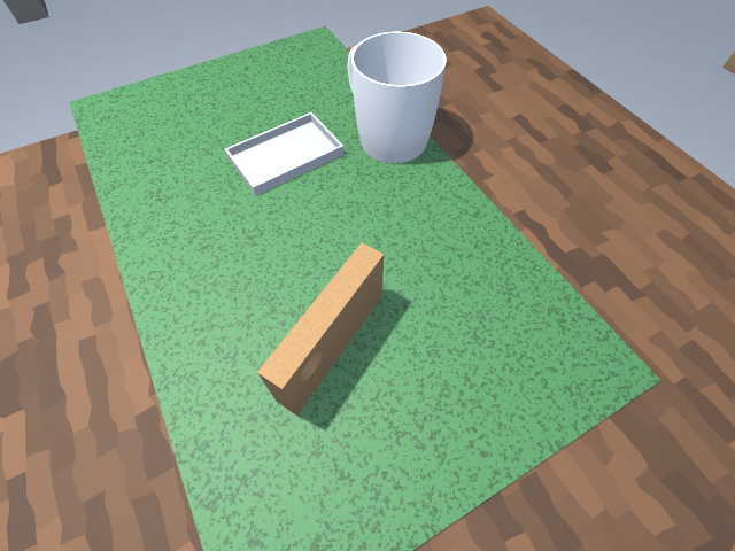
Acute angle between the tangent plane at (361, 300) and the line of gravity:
0 degrees
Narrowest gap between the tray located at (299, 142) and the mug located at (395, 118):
20 millimetres
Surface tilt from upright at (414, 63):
2 degrees
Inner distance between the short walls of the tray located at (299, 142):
101 millimetres
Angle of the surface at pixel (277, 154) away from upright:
90 degrees
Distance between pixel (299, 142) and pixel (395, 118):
123 millimetres
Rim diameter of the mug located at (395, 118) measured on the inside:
83 millimetres
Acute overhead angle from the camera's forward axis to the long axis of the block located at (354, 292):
33 degrees
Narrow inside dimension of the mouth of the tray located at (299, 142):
62 millimetres
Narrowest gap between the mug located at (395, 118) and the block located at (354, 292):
148 millimetres
